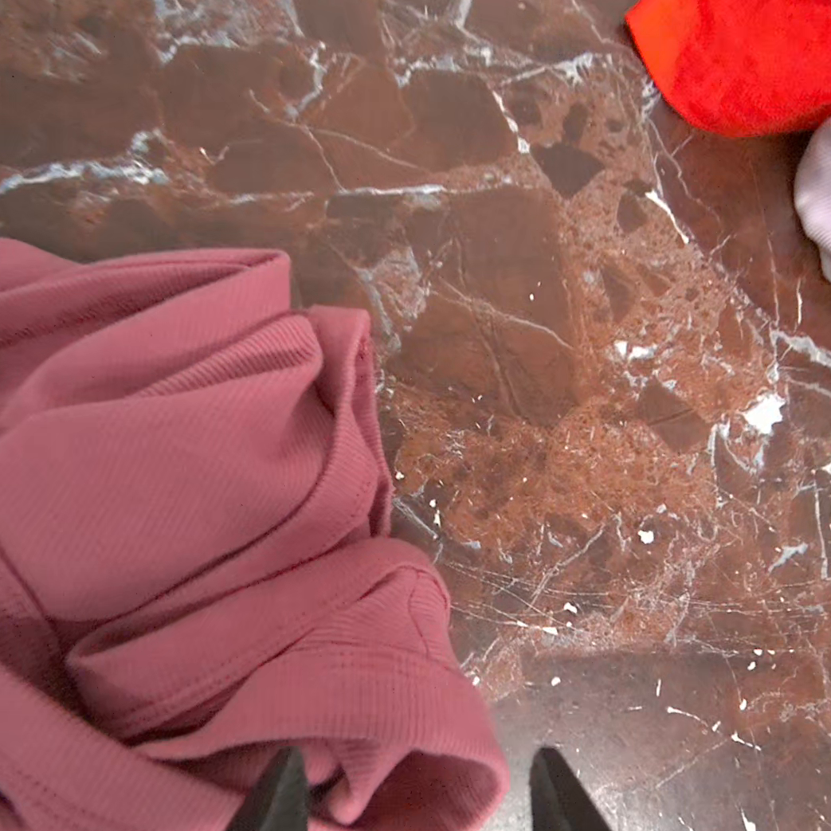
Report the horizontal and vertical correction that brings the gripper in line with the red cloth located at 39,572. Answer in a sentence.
That's 8.8 centimetres left and 1.4 centimetres up.
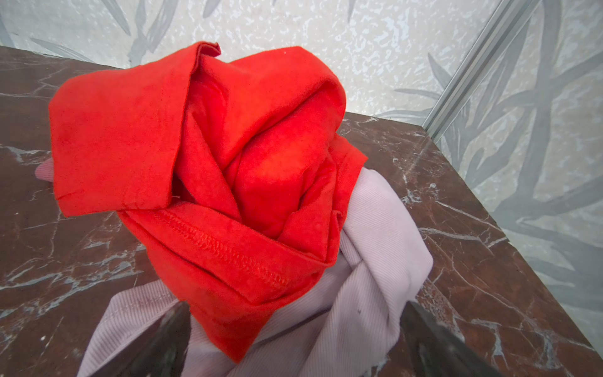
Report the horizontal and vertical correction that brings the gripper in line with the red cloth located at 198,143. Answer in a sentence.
That's 5.4 centimetres left and 5.4 centimetres up.
